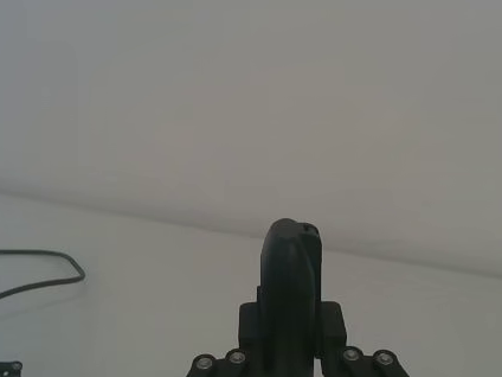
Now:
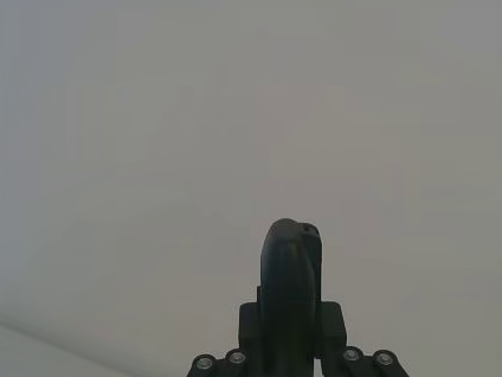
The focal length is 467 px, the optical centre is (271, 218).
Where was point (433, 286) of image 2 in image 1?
[444, 42]
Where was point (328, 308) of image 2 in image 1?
on the gripper
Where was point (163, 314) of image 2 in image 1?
[145, 142]
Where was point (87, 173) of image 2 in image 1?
out of view
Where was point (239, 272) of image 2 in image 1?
[218, 74]
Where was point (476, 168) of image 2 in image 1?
out of view
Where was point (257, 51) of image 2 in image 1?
out of view
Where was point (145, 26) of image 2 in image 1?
out of view
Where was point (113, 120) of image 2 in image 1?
out of view
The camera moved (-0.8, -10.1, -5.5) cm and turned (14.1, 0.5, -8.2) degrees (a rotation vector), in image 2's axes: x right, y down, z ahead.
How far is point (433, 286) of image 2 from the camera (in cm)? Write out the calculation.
In image 1: (444, 42)
Lens distortion: small
Corrected for the turn = (444, 42) rotated by (-14.1, -0.5, 8.2) degrees = (445, 189)
Parallax in y = 189 − 286 = -97 px
Pixels from centre = 189 − 218 = -29 px
Depth = (focal length × move down − pixels from centre × move ahead) ÷ parallax = (467 × (-10.1) − (-29) × (-5.5)) ÷ (-97) = (-4716.7 − 159.5) ÷ (-97) = -4876.2 ÷ (-97) = 50.3 cm
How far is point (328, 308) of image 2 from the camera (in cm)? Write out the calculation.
In image 1: it moves with the camera, so can't triangulate
Estimated depth ≈ 16.1 cm
